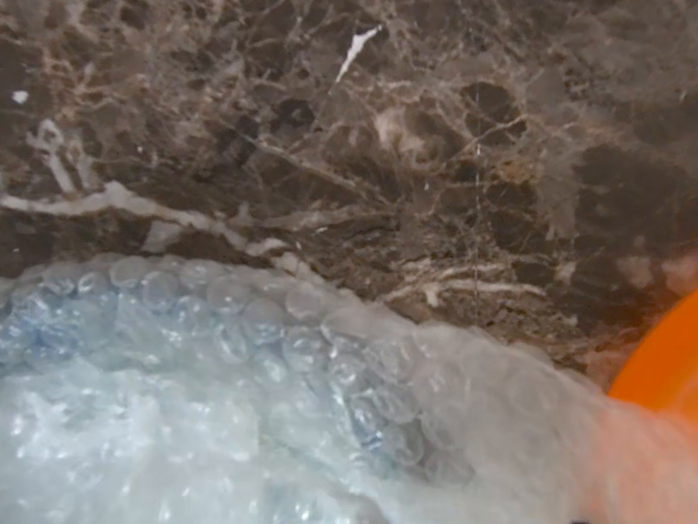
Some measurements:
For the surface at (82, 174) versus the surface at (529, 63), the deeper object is the surface at (82, 174).
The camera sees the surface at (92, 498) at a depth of 16 cm.
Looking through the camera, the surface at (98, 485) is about 16 cm away.
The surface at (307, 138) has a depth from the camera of 14 cm.
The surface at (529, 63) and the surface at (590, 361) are 8 cm apart.
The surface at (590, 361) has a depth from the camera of 12 cm.
